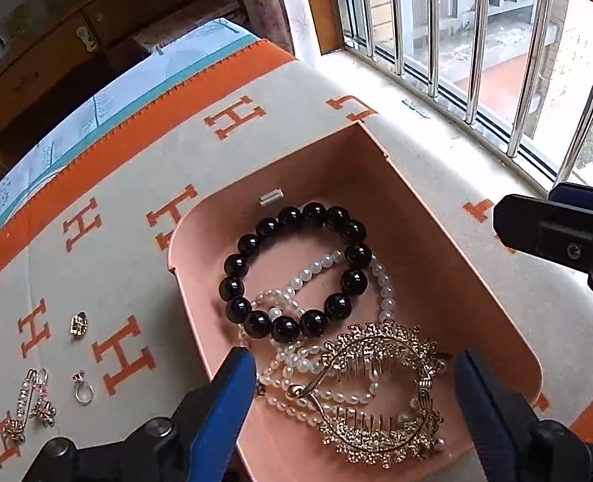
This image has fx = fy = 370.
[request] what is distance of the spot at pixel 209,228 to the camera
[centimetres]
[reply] around 22.2cm
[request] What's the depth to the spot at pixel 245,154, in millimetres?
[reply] around 296mm
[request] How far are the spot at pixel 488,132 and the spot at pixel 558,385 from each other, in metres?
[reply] around 0.648m
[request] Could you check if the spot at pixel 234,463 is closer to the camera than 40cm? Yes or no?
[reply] yes
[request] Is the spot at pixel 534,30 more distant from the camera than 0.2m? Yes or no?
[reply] yes
